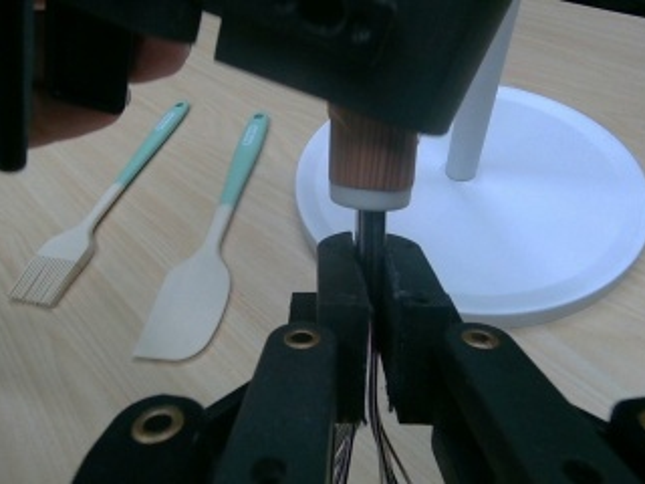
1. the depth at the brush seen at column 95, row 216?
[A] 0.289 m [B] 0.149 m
A
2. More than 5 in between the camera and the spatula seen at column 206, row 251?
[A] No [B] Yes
B
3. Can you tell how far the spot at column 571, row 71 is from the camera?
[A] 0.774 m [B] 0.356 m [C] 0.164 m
B
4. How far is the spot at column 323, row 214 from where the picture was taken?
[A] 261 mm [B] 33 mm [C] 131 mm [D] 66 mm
A
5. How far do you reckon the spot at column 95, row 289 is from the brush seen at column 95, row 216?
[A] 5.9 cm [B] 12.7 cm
A
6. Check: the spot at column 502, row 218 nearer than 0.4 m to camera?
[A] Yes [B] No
A
